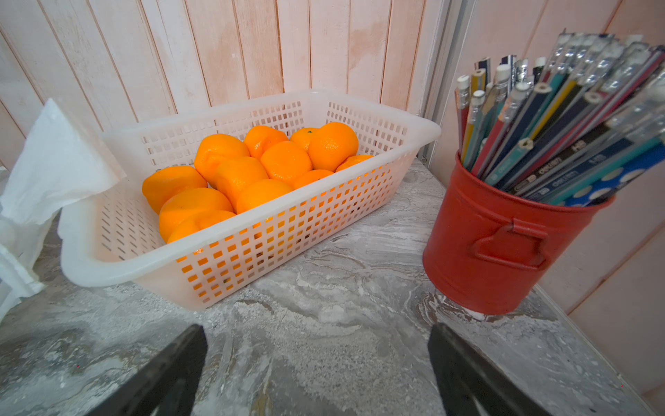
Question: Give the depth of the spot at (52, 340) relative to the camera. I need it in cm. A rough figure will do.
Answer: About 20 cm.

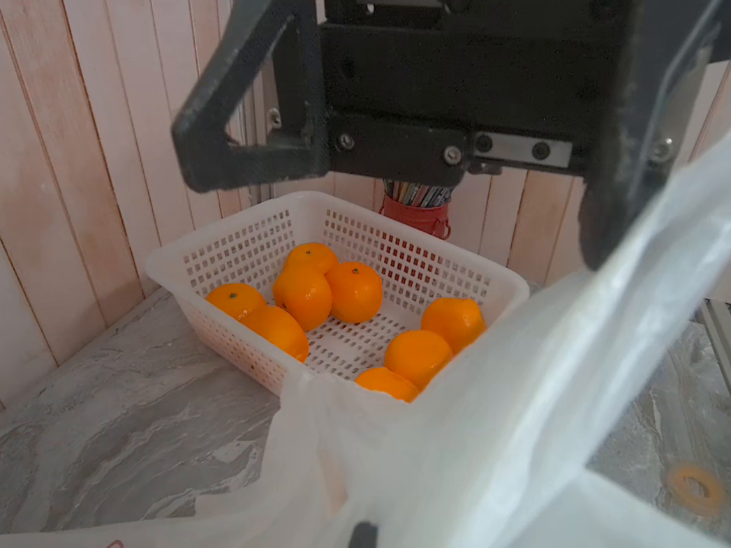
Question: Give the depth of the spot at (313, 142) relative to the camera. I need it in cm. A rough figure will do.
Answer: About 16 cm.

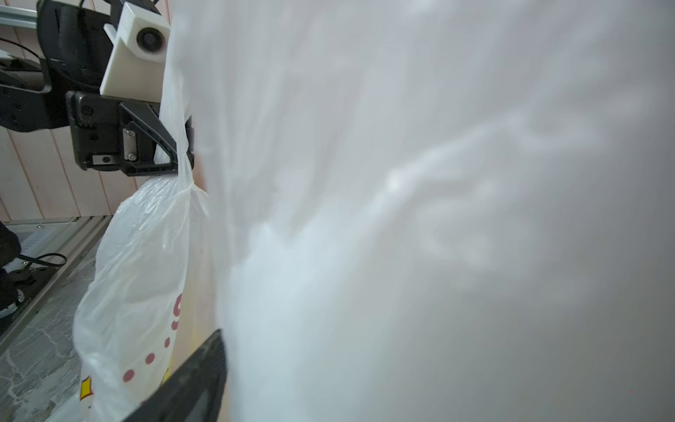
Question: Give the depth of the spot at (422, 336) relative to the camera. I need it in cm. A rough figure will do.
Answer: About 9 cm.

